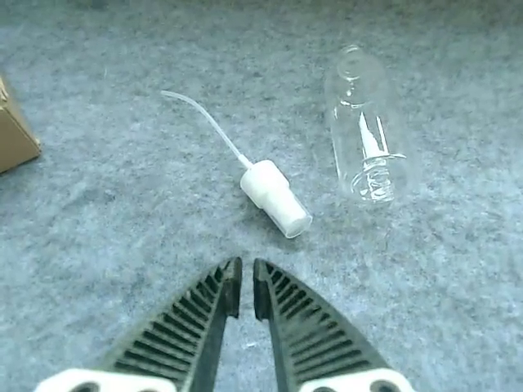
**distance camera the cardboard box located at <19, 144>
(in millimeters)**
220 millimeters

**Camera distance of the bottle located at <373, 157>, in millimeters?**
227 millimeters

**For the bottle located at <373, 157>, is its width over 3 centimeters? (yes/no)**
yes

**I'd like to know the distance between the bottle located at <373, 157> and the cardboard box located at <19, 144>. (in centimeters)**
21.3 centimeters

